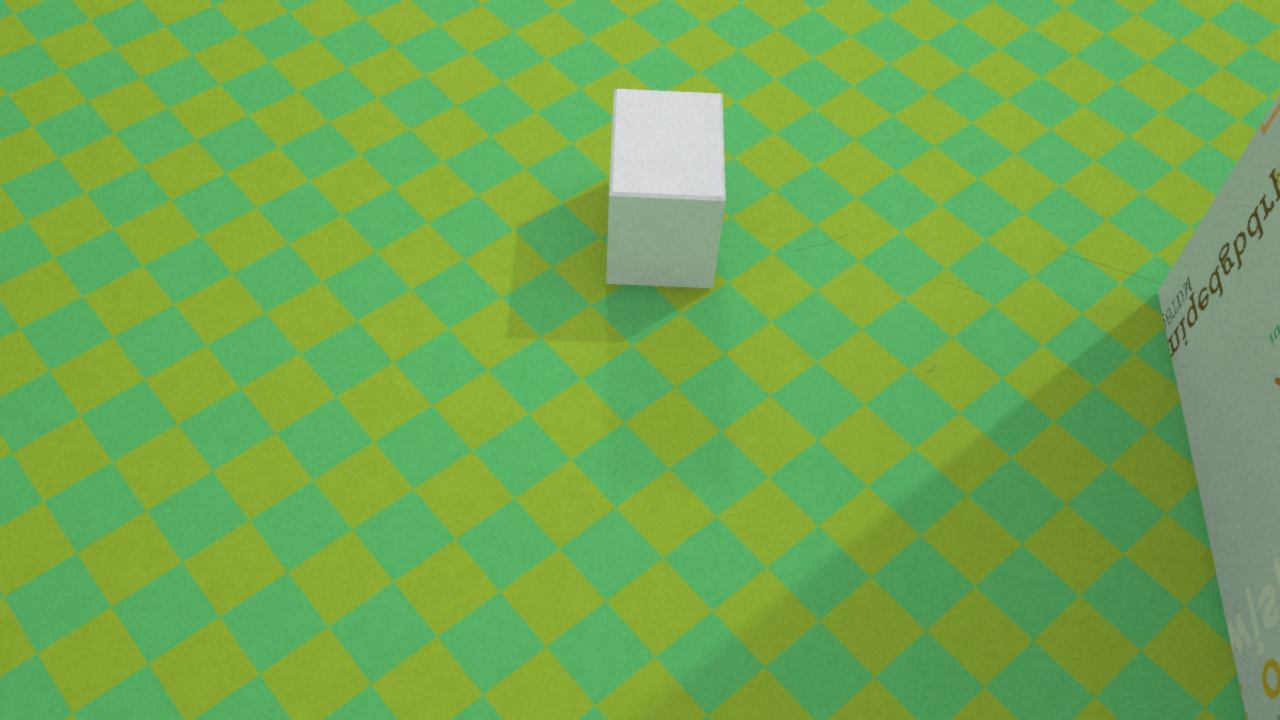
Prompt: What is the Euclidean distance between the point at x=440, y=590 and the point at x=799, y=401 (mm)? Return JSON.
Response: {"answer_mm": 115}

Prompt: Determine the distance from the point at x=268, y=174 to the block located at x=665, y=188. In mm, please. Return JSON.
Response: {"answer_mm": 139}

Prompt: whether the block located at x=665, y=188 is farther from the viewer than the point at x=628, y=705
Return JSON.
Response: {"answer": true}

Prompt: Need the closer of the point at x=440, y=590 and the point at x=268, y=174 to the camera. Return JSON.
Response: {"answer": "point at x=440, y=590"}

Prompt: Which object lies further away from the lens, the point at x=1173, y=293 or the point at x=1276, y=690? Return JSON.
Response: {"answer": "point at x=1173, y=293"}

